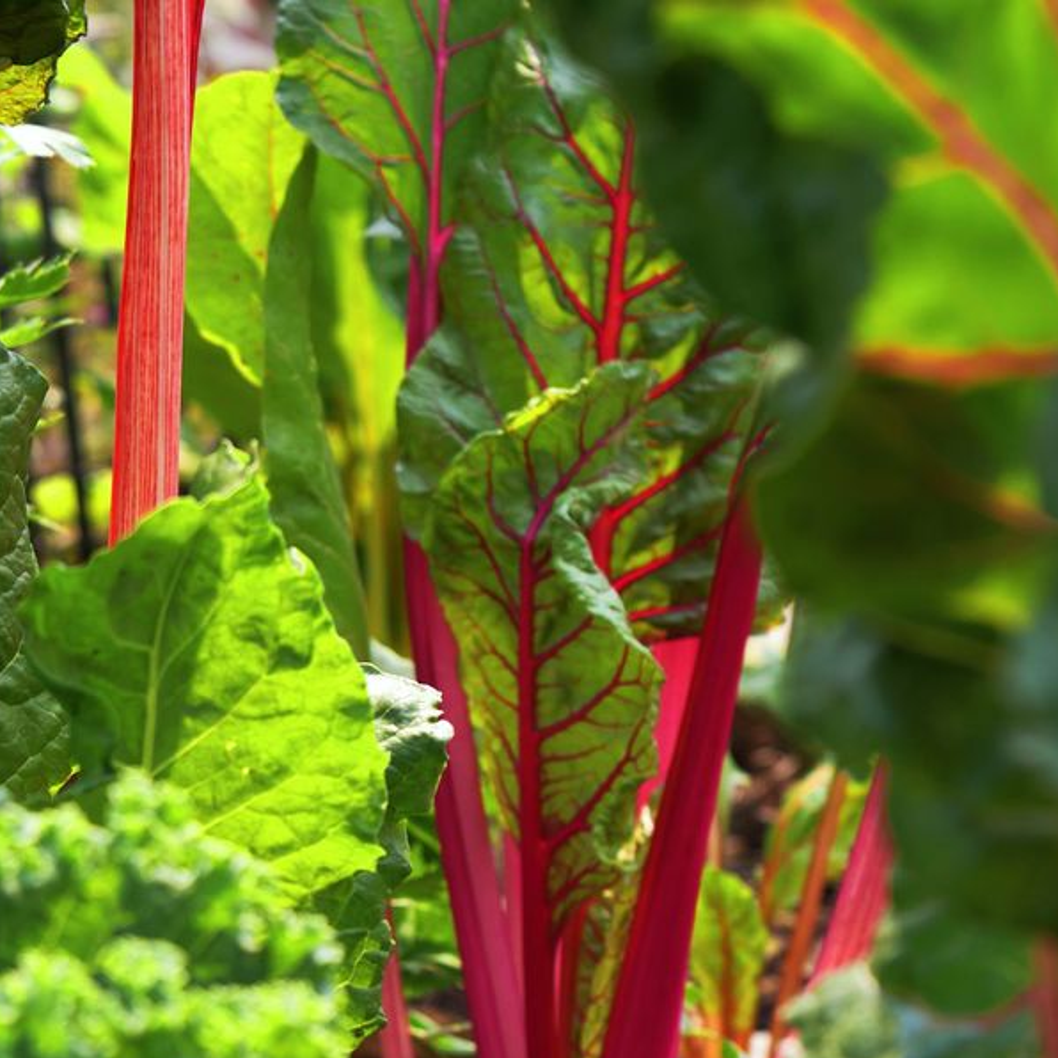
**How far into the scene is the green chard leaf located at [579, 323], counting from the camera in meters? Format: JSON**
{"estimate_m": 1.144}

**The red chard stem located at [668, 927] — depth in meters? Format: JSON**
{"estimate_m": 1.114}

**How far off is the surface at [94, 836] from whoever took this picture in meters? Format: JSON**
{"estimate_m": 0.778}

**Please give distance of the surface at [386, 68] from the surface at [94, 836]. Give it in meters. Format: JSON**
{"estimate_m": 0.475}

